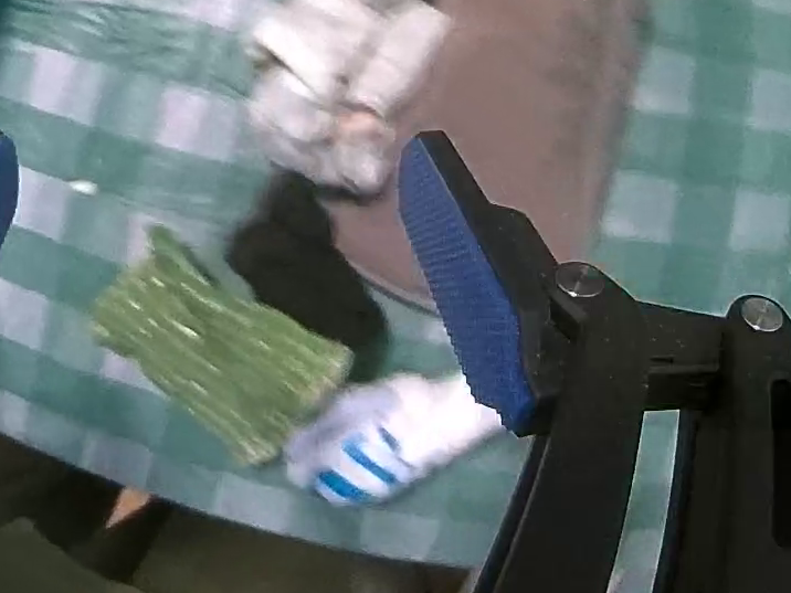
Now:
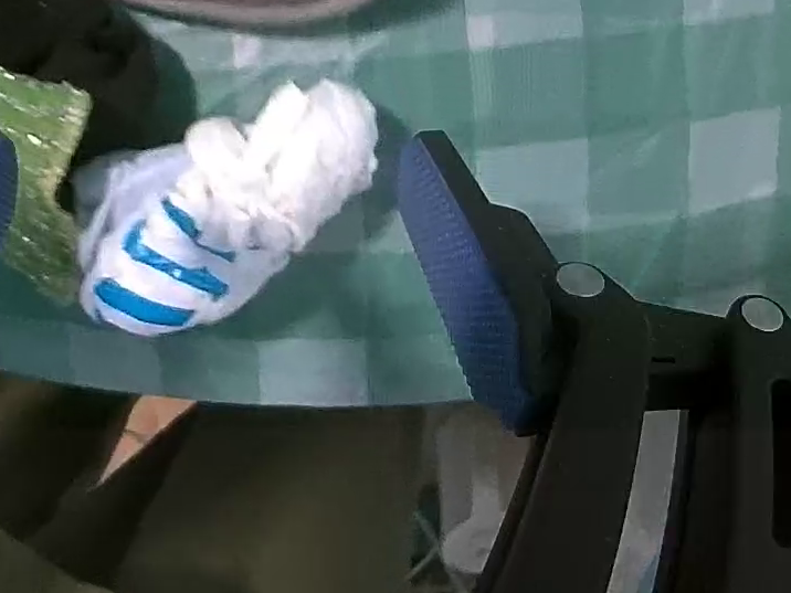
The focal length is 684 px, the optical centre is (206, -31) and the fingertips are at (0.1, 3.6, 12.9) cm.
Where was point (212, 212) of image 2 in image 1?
[412, 438]
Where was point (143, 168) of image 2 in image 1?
[361, 398]
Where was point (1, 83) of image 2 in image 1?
[290, 330]
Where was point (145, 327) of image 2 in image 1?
[340, 500]
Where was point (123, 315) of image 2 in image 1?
[331, 491]
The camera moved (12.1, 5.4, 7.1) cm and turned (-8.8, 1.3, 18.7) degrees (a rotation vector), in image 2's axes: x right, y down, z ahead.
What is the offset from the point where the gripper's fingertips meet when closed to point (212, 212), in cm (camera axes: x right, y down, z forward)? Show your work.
Match in image 1: (412, 438)
Lens distortion: too large to triangulate
Depth ≈ 16.3 cm
Right of the camera ≈ 0.2 cm
Down from the camera ≈ 6.1 cm
Offset = (right, down, depth) - fingertips = (0.2, 6.1, 16.3) - (0.1, 3.6, 12.9) = (0.1, 2.5, 3.4) cm
Between the fingers? no
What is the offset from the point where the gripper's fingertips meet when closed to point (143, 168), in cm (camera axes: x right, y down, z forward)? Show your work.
Match in image 1: (361, 398)
Lens distortion: too large to triangulate
Depth ≈ 18.2 cm
Right of the camera ≈ -1.7 cm
Down from the camera ≈ 5.5 cm
Offset = (right, down, depth) - fingertips = (-1.7, 5.5, 18.2) - (0.1, 3.6, 12.9) = (-1.8, 1.9, 5.3) cm
Between the fingers? no
